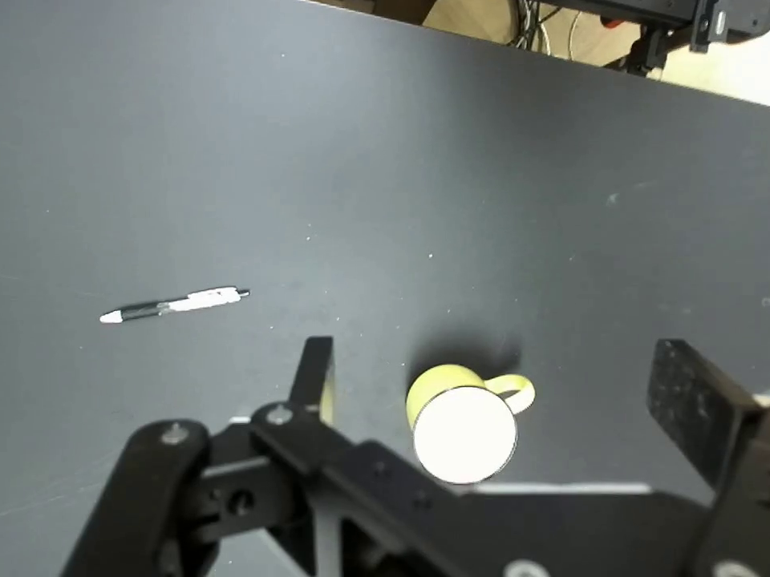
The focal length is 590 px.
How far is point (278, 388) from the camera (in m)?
0.597
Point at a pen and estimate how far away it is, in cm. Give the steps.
Pixel: (224, 295)
Opposite edges: (99, 320), (249, 290)
Size in pixels = sqrt((249 - 99)**2 + (320 - 290)**2) = 153 px
Physical size ~ 14.4 cm
Distance from the camera = focal length * physical size / size in pixels = 590 * 14.4 / 153 = 55.5 cm
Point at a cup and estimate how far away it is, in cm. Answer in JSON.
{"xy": [459, 409], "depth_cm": 52.5}
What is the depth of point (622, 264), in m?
0.609
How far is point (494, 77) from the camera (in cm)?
56.2
